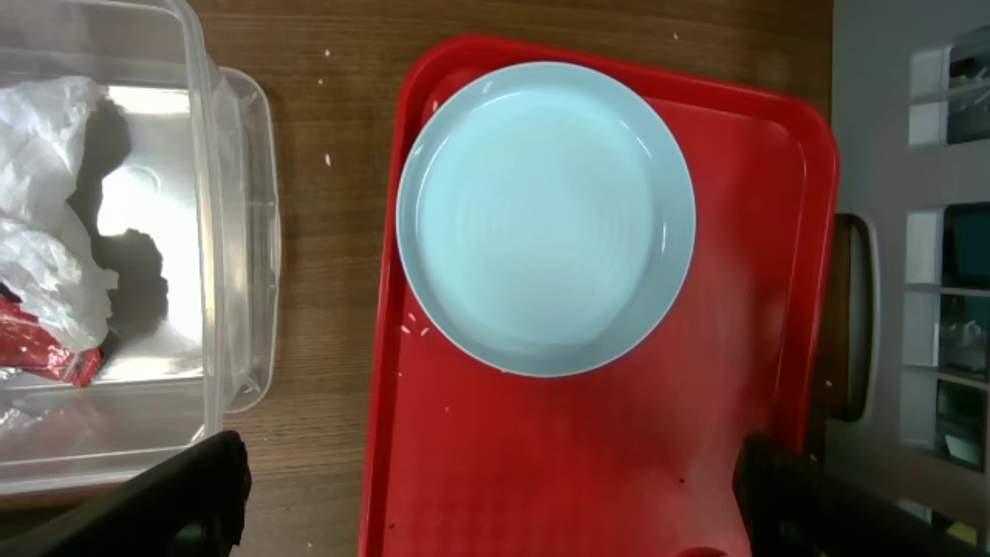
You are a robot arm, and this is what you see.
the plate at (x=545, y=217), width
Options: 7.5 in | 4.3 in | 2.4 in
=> 7.5 in
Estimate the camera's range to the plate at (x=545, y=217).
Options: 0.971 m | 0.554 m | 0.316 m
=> 0.316 m
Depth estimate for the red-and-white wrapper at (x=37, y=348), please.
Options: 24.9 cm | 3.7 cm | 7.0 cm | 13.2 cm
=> 24.9 cm
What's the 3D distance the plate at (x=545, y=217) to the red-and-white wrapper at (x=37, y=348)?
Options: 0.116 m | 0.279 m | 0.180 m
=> 0.279 m
